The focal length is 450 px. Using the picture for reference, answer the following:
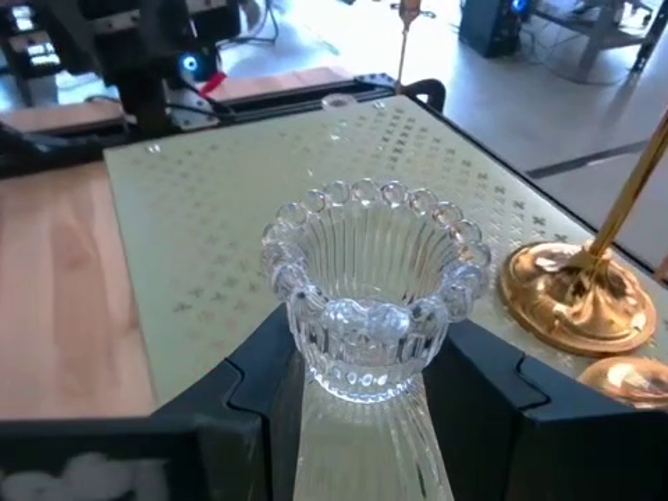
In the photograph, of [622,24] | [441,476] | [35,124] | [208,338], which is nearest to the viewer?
[441,476]

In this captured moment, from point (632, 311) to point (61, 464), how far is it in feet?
0.72

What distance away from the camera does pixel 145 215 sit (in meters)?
0.25

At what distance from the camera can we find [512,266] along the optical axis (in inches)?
8.46

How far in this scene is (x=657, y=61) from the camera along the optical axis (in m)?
3.28

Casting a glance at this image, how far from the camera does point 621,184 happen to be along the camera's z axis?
84.95 inches

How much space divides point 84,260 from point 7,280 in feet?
0.22

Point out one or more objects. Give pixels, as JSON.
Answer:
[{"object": "clear glass cup holder", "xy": [369, 301]}]

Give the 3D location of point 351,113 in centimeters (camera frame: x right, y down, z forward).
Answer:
(1.3, -10.6, 35.1)

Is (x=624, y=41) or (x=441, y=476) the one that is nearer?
(x=441, y=476)

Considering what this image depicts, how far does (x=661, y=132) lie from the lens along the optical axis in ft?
0.52

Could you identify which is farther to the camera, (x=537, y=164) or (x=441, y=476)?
(x=537, y=164)

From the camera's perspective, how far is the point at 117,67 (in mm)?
382

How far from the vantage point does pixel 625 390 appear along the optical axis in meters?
0.16

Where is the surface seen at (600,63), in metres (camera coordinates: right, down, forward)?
(1.914, -1.344, 3.252)

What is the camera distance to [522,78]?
3031 millimetres

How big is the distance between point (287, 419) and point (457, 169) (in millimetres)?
252

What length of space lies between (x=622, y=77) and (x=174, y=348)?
3.75 m
